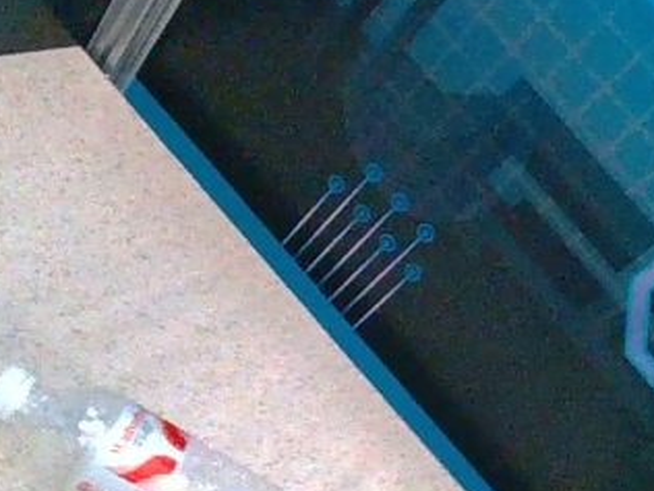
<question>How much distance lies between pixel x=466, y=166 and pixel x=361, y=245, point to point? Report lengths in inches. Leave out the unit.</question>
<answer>5.5</answer>
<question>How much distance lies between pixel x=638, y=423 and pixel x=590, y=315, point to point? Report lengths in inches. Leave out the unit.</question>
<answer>4.2</answer>
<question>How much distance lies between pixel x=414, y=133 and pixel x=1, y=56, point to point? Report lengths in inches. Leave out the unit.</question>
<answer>14.5</answer>
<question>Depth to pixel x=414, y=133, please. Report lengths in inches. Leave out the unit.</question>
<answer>27.9</answer>
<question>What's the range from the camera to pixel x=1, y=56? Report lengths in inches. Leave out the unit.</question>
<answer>29.8</answer>
